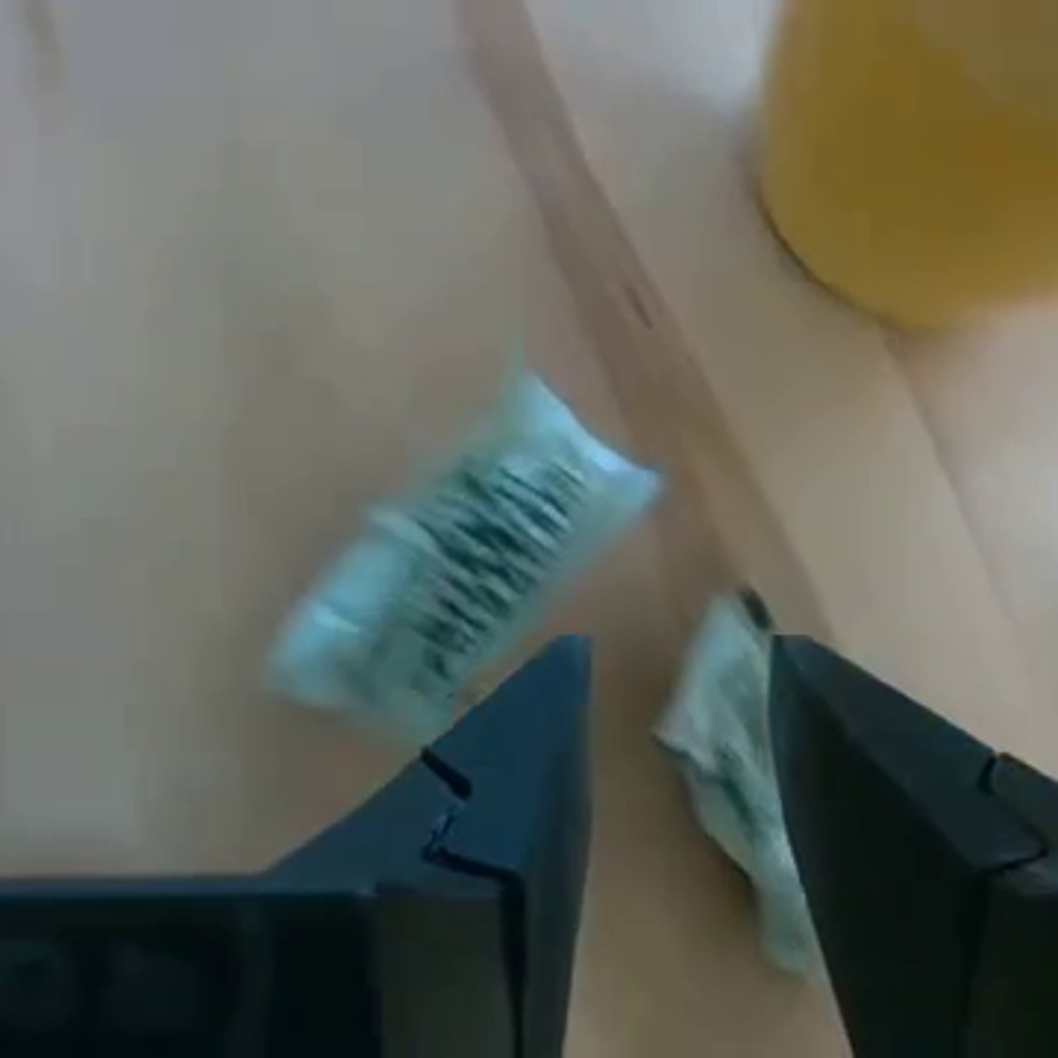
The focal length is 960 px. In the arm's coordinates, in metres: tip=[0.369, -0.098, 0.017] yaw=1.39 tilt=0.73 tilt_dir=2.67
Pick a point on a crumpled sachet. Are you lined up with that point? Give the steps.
Crumpled sachet: at (724, 771)
Going straight down, the gripper lands at: (632, 721)
Error right in the picture: about 0.010 m
Error up in the picture: about -0.007 m
Picture right, in the arm's axes = (cos(yaw), sin(yaw)) = (cos(1.39), sin(1.39)) = (0.180, 0.984)
Picture up, in the arm's axes = (-sin(yaw), cos(yaw)) = (-0.984, 0.180)
Move = error right * picture right + error up * picture up = 0.010 * (0.180, 0.984) + (-0.007) * (-0.984, 0.180) = (0.009, 0.009) m
Target = tip + move = (0.369, -0.098) + (0.009, 0.009) = (0.378, -0.089) m
Distance to move = sqrt(0.009^2 + 0.009^2) = 0.013 m
Lined up (within 0.02 m)? 0.013 < 0.02, so yes
